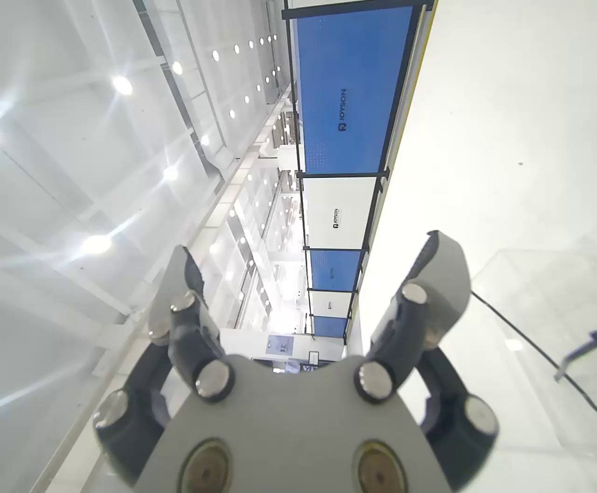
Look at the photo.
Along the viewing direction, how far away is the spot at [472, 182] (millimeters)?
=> 216 millimeters
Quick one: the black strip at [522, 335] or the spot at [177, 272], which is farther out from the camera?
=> The black strip at [522, 335]
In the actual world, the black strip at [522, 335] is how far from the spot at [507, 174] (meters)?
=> 0.127 meters
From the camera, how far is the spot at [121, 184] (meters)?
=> 2.677 meters
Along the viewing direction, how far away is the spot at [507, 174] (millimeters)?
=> 174 millimeters
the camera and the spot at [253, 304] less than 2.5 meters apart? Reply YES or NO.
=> NO
